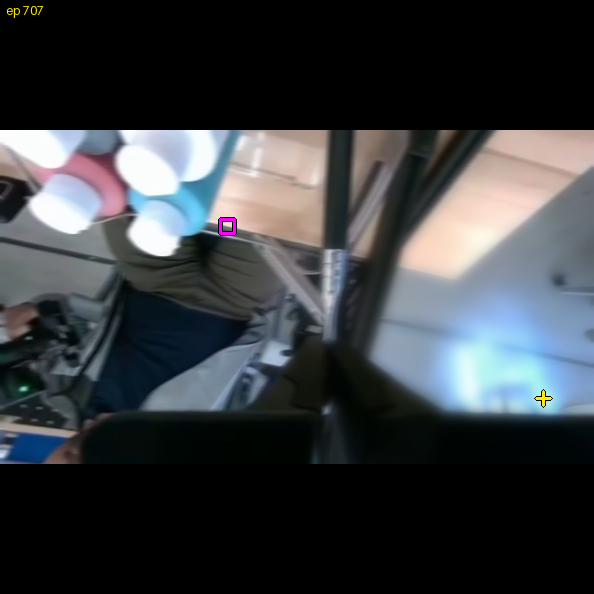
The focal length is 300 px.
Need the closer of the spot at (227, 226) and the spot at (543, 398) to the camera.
the spot at (227, 226)
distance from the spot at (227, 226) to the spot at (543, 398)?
4.36 m
